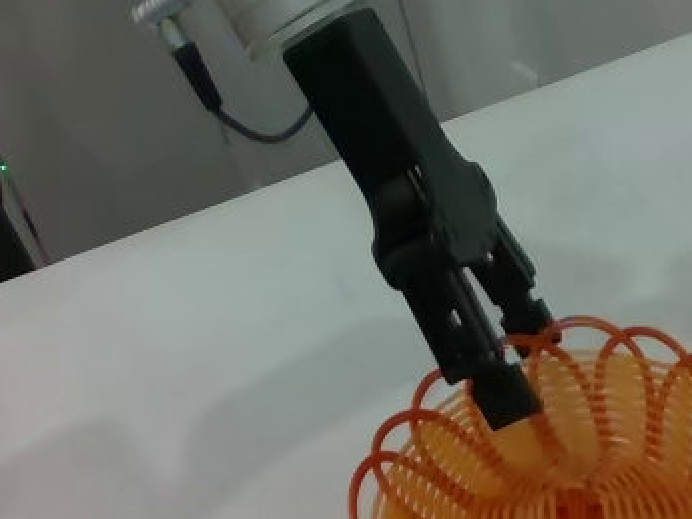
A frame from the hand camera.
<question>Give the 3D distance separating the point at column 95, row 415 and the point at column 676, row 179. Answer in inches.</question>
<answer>11.8 inches</answer>
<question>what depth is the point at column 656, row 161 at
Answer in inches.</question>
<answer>24.5 inches</answer>
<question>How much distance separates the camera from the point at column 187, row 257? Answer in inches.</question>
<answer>25.7 inches</answer>
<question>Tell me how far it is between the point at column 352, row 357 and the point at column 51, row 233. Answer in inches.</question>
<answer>54.7 inches</answer>
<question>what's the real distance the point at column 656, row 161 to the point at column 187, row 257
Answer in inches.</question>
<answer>9.9 inches</answer>
